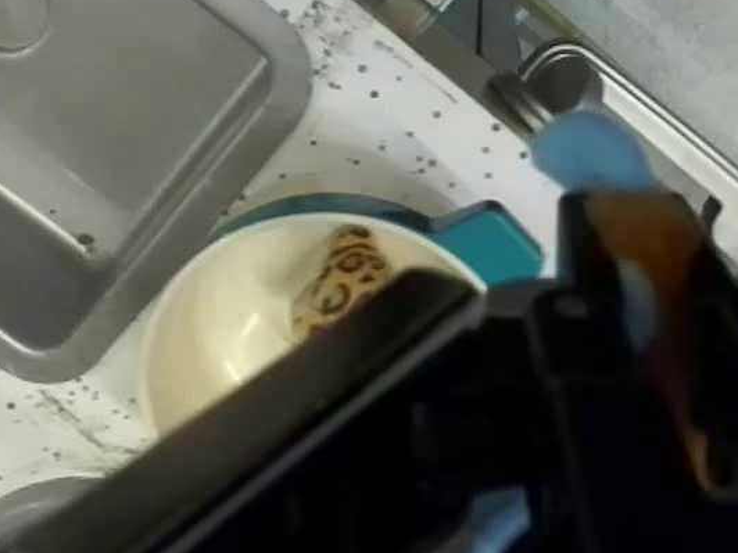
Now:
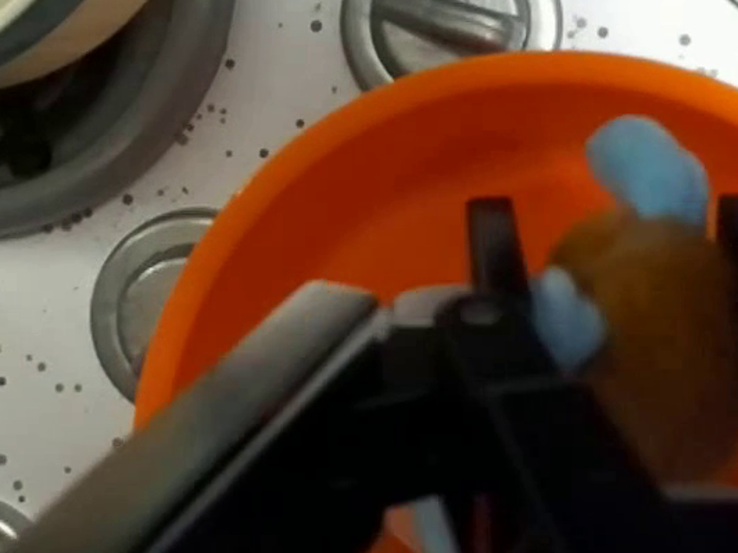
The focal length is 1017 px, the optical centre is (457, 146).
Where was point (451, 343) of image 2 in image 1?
on the gripper
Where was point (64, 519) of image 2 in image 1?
on the gripper
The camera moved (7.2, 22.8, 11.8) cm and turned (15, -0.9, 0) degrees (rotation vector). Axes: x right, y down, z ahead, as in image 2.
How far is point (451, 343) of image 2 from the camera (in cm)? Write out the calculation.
Same point in image 1: it moves with the camera, so can't triangulate
Depth ≈ 11.6 cm
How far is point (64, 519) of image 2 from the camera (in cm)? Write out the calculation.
Same point in image 1: it moves with the camera, so can't triangulate
Depth ≈ 8.8 cm
